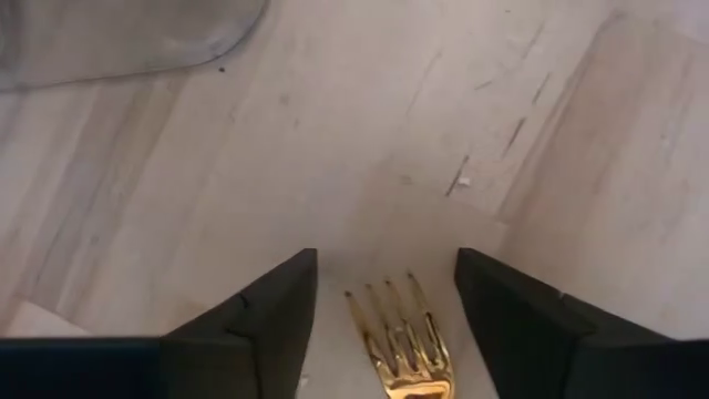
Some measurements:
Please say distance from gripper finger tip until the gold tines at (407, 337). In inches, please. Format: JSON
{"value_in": 0.8}
